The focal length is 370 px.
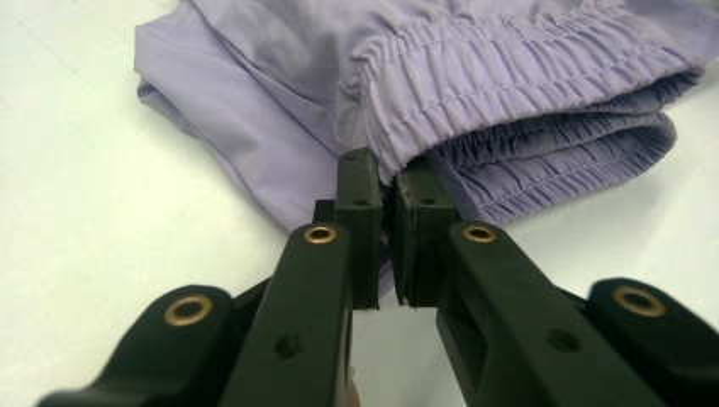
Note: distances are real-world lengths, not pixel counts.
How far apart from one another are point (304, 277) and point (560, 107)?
8.2 centimetres

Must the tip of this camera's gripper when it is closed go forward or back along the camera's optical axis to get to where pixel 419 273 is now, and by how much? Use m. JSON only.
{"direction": "back", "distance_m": 0.025}

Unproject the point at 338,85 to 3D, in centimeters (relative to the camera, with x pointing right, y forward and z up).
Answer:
(-0.7, 12.0, 3.9)

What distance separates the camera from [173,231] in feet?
0.421

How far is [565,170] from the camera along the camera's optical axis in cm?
13.7

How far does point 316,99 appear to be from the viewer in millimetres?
134

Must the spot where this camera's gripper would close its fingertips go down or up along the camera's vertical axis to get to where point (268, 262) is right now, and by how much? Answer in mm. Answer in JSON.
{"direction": "down", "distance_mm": 24}

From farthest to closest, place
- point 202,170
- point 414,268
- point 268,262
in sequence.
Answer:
point 202,170, point 268,262, point 414,268

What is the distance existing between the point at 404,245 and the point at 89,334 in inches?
3.91

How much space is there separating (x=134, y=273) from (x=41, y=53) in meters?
0.146

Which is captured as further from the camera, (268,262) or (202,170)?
(202,170)

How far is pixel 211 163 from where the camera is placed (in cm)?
14.4

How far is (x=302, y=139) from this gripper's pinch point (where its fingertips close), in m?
0.045

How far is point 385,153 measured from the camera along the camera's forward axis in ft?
0.322

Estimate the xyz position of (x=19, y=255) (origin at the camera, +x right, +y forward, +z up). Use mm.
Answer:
(-115, 123, -17)

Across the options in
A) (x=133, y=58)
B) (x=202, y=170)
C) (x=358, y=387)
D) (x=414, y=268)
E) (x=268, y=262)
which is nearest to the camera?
(x=414, y=268)

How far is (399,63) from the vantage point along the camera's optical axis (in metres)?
0.104

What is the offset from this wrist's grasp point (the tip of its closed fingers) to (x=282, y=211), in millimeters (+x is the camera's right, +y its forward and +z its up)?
(-31, 16, -7)

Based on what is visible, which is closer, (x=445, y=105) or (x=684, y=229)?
(x=445, y=105)

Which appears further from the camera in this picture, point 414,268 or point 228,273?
point 228,273

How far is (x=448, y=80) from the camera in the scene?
0.322 feet

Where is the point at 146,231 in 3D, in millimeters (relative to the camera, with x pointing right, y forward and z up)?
(-75, 128, -10)

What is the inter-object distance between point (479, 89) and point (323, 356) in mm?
80

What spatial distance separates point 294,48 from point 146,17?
12.9 cm

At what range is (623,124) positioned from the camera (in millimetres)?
130

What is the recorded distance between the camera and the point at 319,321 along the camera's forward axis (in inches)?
2.15

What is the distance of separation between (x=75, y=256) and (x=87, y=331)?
1.10 inches
